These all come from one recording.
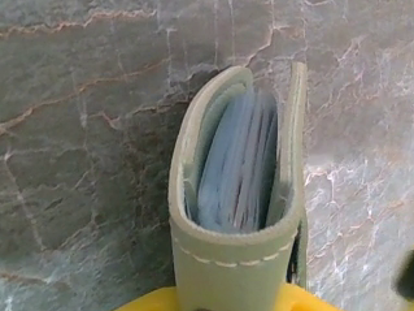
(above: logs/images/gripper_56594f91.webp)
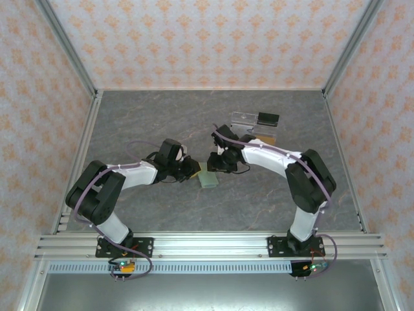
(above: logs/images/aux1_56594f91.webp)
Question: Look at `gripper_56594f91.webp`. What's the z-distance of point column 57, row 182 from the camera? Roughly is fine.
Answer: It's roughly 102 mm from the lens.

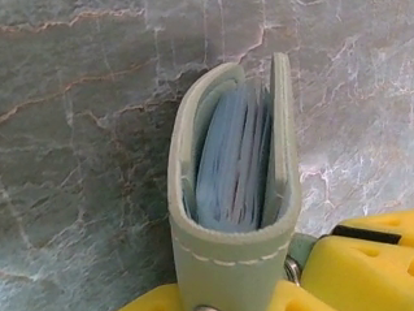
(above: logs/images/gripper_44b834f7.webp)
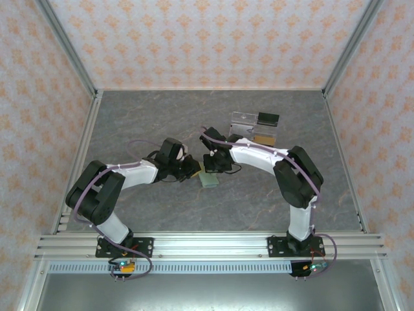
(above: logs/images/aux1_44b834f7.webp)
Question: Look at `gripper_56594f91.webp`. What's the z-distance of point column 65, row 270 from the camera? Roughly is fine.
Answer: Close to 111 mm.

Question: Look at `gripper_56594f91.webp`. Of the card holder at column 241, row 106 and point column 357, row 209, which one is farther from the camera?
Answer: Point column 357, row 209 is the more distant one.

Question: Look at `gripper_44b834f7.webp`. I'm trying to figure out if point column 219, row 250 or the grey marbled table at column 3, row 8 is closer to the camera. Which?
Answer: The nearer one is point column 219, row 250.

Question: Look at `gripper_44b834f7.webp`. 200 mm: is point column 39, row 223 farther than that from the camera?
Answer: No.

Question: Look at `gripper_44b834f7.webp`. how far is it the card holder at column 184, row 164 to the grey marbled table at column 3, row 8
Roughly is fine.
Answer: That's roughly 41 mm.

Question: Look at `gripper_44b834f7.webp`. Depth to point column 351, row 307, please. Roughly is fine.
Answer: The depth is 106 mm.

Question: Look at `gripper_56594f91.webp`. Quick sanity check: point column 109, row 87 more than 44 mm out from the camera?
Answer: Yes.

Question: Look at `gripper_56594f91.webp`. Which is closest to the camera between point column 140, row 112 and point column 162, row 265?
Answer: Going with point column 140, row 112.

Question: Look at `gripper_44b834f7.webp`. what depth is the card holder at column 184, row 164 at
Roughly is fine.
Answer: 88 mm.

